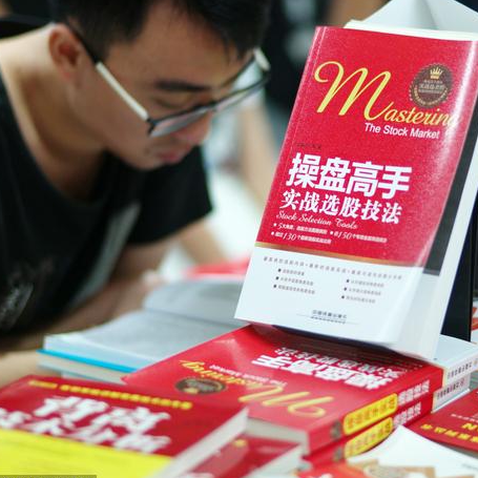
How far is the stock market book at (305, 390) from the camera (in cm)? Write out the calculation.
Endpoints: (124, 379), (449, 383)
Actual span ≈ 25.3 cm
Span in the image = √((449 - 124)² + (383 - 379)²) = 325 px
Focal length ≈ 920 px
Distance = focal length × actual span / span in the image = 920 × 25.3 / 325 = 71.6 cm
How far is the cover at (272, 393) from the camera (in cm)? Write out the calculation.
Endpoints: (125, 381), (443, 373)
Actual span ≈ 24.8 cm
Span in the image = √((443 - 125)² + (381 - 373)²) = 318 px
Distance = focal length × actual span / span in the image = 920 × 24.8 / 318 = 71.7 cm
